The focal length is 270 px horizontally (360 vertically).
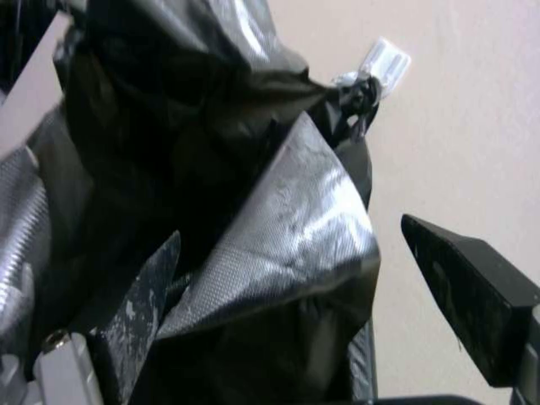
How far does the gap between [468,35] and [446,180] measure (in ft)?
0.406

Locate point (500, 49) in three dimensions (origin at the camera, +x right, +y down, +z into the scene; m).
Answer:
(0.243, -0.123, 0.287)

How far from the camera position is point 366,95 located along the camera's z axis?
0.978 ft

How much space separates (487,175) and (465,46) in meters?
0.110

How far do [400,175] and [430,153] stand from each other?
0.115 ft

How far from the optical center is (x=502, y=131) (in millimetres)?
279

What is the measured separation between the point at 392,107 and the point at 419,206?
0.090 meters

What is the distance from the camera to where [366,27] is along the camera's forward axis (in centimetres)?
33.6

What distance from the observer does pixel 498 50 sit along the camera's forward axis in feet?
0.943

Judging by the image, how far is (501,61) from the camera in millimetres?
286

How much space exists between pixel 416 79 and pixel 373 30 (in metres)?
0.070

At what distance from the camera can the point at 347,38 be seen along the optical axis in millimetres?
342

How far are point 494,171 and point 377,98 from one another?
129 millimetres

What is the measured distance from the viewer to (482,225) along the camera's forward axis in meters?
0.274

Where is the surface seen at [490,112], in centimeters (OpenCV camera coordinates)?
(23.0, -7.3, 28.4)

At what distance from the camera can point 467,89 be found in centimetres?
29.3

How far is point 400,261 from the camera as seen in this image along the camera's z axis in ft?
0.958

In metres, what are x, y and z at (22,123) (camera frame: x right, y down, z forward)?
(-0.474, -0.118, 0.524)
